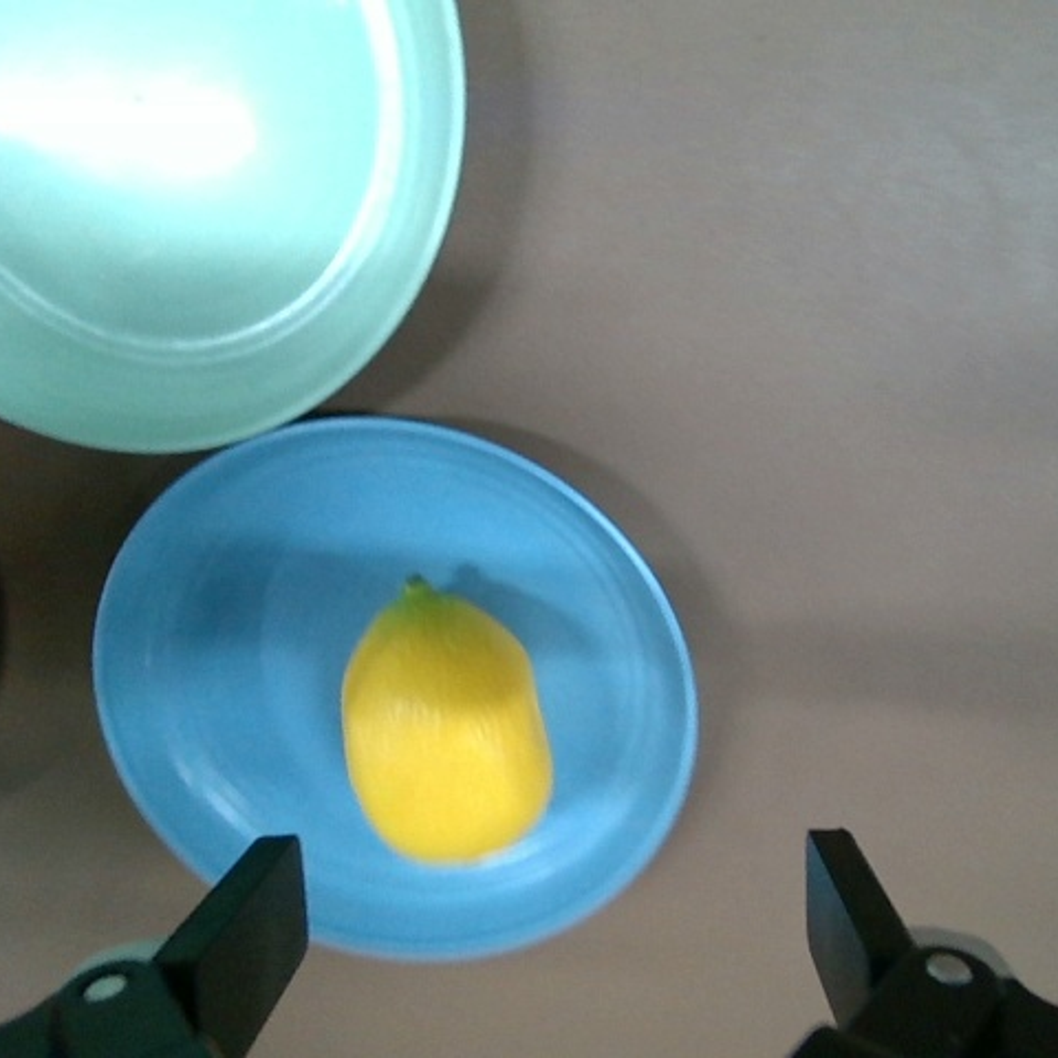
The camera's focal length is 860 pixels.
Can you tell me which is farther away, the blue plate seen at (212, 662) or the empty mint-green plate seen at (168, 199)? The blue plate, by depth.
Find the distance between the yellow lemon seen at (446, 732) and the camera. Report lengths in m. 0.233 m from the camera.
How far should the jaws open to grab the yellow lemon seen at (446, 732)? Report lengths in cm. It's about 5.6 cm across.
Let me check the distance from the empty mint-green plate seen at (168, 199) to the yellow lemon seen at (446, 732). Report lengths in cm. That's roughly 17.5 cm.
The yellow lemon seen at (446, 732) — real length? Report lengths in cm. Probably 8.6 cm.
